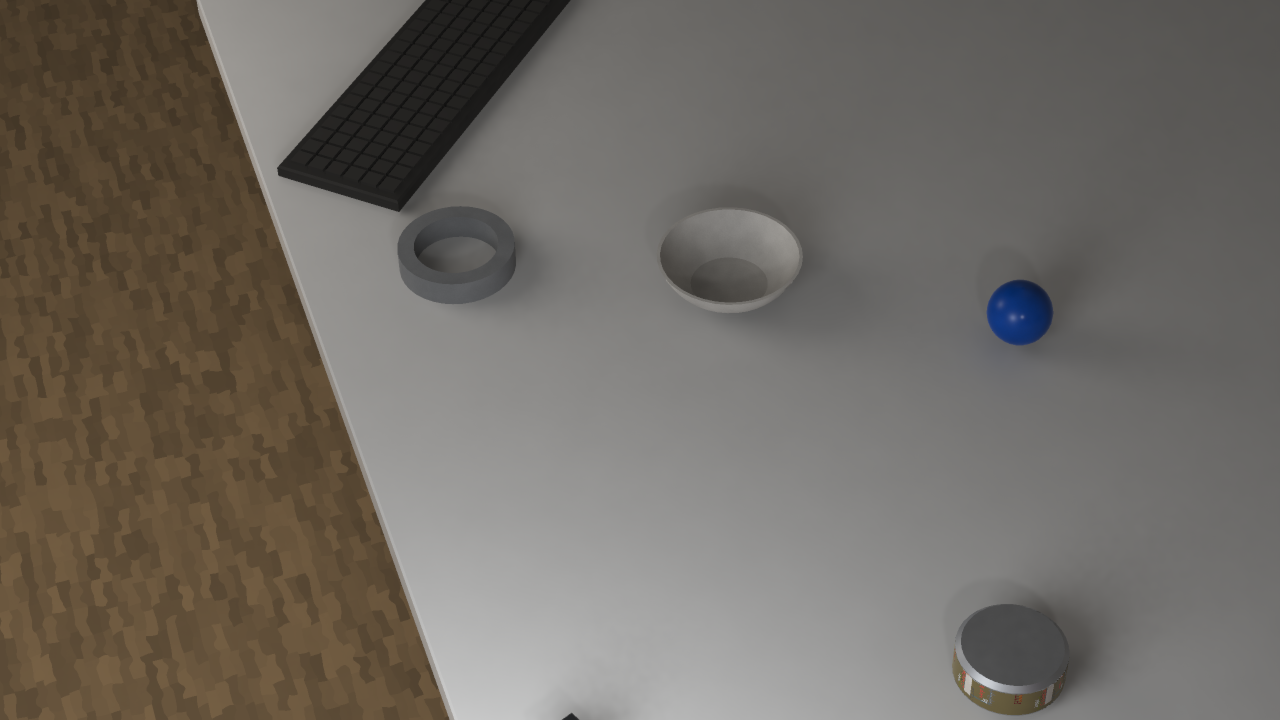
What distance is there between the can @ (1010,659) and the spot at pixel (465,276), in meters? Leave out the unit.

0.62

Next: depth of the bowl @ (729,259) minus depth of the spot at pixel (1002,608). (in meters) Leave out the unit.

0.33

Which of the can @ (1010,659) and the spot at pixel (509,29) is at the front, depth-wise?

can @ (1010,659)

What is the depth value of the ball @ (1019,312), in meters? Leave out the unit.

1.95

